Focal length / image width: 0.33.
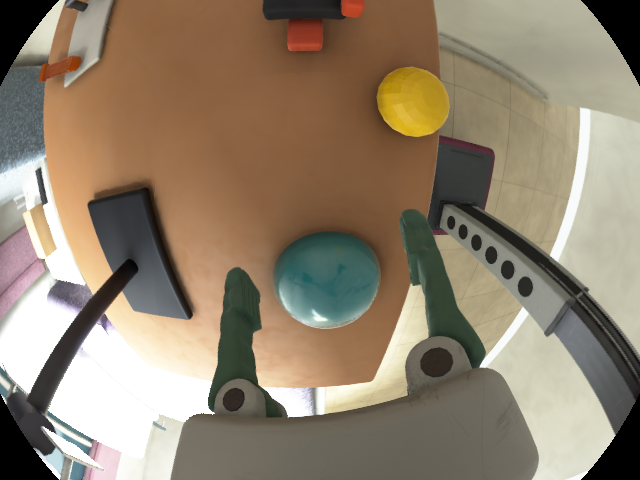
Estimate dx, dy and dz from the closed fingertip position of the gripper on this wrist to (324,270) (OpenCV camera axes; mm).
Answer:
(1, 15, 46)

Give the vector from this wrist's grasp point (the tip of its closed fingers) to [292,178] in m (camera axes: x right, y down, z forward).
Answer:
(-0.026, -0.064, 0.042)

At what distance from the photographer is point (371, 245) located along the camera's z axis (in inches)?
8.41

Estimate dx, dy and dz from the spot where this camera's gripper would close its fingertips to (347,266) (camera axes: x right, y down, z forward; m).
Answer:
(0.022, 0.012, 0.050)

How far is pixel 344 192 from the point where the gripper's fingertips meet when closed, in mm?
76

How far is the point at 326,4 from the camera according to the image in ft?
0.245

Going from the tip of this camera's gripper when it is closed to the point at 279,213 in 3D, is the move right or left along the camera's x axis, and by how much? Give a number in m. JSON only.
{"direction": "left", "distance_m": 0.039}

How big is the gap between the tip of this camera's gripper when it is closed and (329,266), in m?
0.049

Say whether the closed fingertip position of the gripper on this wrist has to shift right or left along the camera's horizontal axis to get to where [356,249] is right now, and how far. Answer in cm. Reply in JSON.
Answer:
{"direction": "right", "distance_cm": 3.1}

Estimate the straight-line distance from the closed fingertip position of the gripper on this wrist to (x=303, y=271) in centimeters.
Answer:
5.5

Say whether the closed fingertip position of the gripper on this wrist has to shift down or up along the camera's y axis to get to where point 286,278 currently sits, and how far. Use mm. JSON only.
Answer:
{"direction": "down", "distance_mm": 24}

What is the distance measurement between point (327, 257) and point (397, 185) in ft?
0.304

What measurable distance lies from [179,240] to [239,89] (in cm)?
16.2

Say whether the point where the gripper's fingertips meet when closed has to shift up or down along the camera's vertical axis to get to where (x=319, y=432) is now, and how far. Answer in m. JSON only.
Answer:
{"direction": "down", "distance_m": 0.028}

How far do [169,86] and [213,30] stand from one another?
64mm

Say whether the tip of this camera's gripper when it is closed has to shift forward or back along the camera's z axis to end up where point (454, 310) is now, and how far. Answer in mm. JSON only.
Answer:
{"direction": "back", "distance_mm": 77}

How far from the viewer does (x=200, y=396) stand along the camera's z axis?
0.770 meters

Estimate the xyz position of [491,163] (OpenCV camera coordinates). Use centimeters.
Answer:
(76.2, -34.0, 69.2)

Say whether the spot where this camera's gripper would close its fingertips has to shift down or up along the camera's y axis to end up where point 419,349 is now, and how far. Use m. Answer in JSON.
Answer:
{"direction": "down", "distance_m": 0.020}

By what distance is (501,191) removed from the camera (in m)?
1.009
